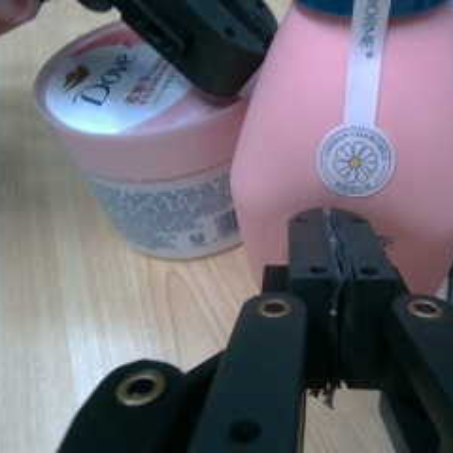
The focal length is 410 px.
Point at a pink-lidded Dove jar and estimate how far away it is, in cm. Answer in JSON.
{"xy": [148, 136], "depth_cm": 13.2}
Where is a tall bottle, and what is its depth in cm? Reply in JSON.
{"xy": [359, 142], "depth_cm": 9.2}
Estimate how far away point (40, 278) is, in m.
0.183
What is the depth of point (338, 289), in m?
0.079
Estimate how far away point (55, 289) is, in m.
0.178
